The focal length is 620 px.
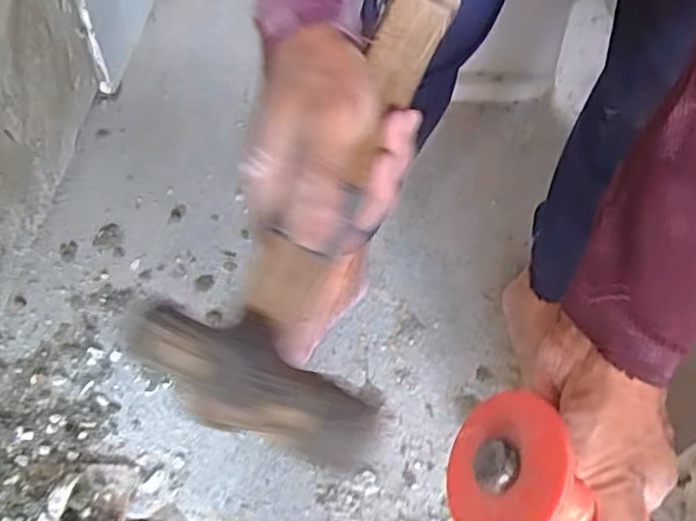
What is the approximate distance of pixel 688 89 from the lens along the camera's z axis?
0.29 m

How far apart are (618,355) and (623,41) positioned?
0.36 meters

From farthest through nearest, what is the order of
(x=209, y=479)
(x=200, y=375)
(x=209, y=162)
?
(x=209, y=162) → (x=209, y=479) → (x=200, y=375)

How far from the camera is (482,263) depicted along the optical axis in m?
1.00

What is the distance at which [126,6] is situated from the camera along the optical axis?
3.839 ft

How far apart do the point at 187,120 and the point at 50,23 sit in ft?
0.95

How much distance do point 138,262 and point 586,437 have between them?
2.507 ft

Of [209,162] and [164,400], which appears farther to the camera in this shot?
[209,162]

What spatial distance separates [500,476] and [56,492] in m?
0.60

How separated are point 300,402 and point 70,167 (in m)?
0.90

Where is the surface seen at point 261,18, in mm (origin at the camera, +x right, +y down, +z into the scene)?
(-44, -121, 305)

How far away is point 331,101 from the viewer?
10.72 inches

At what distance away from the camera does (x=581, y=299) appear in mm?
324

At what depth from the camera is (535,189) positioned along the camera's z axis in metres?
1.11

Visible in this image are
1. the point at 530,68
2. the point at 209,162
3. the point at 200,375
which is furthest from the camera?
the point at 530,68

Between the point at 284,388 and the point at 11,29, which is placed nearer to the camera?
the point at 284,388

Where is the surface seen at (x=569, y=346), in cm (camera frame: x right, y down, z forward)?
(11.3, 4.4, 32.9)

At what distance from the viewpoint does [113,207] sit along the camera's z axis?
0.99m

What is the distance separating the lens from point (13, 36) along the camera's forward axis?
0.82 meters

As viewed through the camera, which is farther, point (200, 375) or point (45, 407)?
point (45, 407)

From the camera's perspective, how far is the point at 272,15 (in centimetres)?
30.1

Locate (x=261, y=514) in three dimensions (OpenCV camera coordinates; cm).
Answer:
(-10.6, 30.5, 74.8)

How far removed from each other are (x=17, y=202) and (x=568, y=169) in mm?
732
